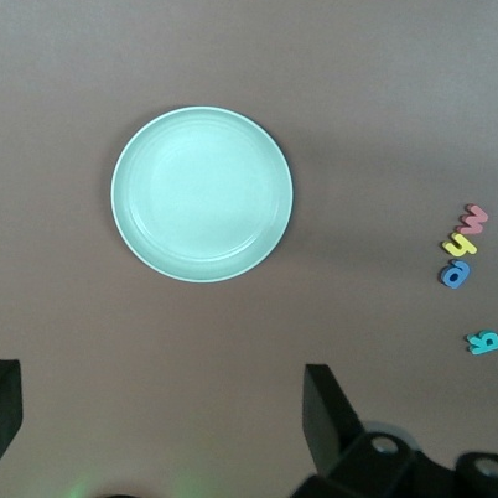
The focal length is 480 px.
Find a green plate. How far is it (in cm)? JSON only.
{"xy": [202, 181], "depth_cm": 54.6}
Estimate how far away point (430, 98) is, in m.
0.520
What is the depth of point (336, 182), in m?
0.547
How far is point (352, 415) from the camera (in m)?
0.119
